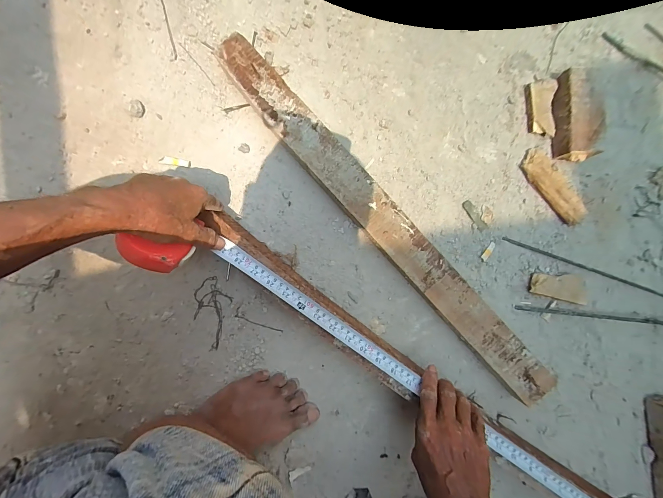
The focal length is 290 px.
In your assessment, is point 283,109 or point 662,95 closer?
point 283,109

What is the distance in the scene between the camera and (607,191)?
520 mm

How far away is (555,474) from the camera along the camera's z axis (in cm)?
41.3

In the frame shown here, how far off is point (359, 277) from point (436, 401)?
0.20 metres

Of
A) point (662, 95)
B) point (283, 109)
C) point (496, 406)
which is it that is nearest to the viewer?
point (283, 109)

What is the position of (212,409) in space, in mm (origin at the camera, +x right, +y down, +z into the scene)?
(-165, 222, 408)

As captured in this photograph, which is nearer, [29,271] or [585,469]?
[29,271]

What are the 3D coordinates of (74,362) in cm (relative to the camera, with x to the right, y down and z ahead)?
(-37.9, 16.7, 43.4)

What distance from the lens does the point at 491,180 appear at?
0.50m

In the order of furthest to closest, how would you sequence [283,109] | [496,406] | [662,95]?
[662,95], [496,406], [283,109]

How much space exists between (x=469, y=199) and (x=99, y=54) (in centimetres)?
63.1

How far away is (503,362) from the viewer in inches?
17.24

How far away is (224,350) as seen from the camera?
0.45 meters

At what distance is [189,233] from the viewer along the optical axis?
1.060 feet

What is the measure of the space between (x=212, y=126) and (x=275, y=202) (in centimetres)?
15.6

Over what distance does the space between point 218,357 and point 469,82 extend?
0.61 m

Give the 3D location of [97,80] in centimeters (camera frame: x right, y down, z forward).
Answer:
(-36.2, -26.1, 45.6)

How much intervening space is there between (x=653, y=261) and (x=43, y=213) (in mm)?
841

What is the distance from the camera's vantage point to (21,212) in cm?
22.3

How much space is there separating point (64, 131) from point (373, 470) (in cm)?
70.6

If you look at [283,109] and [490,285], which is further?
[490,285]

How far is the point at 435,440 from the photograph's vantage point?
13.30 inches

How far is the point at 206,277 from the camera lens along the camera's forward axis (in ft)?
1.47
